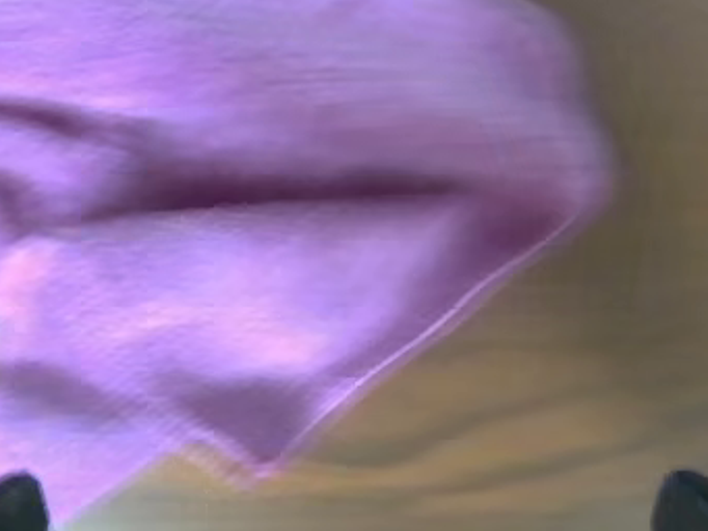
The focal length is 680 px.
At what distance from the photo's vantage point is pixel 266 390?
0.759 feet

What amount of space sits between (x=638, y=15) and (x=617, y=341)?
0.135 m

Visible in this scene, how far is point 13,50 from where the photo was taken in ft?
0.734

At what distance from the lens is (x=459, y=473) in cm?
24.5

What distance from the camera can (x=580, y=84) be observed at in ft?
0.893

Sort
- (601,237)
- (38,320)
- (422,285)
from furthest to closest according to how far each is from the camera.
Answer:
(601,237), (422,285), (38,320)

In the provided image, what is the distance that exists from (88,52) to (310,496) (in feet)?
0.561

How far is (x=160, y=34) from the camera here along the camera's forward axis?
0.236 metres

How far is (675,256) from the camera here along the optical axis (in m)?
0.275

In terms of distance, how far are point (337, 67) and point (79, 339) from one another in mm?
132

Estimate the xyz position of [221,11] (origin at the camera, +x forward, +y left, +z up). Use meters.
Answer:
(0.242, 0.048, 0.091)

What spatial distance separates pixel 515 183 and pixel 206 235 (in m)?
0.119

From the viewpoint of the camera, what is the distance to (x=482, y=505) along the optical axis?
0.246 metres

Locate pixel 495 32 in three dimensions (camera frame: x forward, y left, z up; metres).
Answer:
(0.266, -0.055, 0.091)

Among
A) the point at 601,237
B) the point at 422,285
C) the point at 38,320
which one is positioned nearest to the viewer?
the point at 38,320

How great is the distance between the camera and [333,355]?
237 millimetres

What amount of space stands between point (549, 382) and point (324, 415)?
87 millimetres

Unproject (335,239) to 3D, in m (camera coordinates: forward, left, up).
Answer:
(0.240, 0.007, 0.009)

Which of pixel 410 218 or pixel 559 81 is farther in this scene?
pixel 559 81

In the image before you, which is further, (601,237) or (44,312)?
(601,237)

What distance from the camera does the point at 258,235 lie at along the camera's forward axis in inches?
9.16

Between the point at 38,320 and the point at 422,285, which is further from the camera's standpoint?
the point at 422,285
